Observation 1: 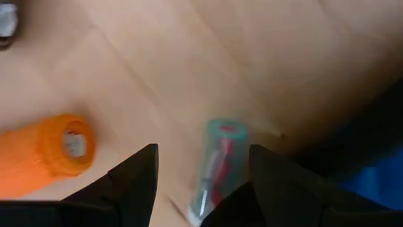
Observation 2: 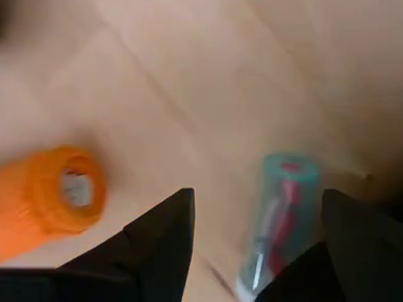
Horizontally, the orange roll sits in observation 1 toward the left.
